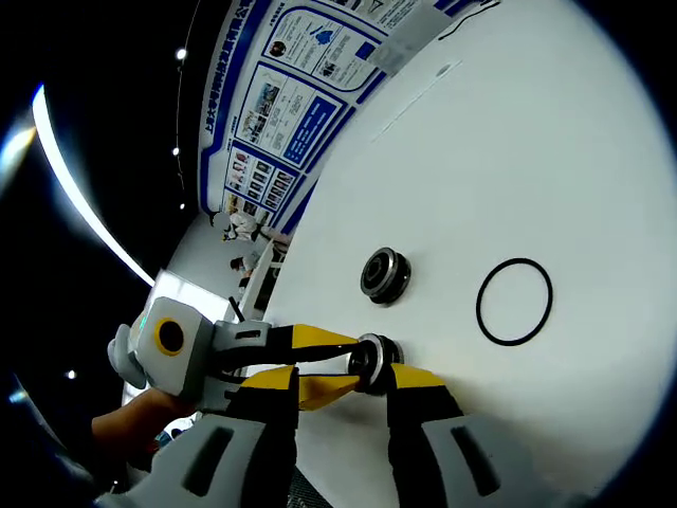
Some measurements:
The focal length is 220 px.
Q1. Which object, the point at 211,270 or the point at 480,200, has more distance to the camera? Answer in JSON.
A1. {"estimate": "point at 211,270"}

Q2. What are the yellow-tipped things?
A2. They are gripper fingers.

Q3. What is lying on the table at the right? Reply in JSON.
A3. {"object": "thin black ring"}

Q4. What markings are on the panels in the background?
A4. They have printed text and pictures on white with blue borders.

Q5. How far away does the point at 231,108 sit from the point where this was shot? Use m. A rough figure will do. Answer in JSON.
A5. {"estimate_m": 2.0}

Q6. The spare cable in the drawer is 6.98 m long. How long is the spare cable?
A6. The spare cable is 6.98 m long.

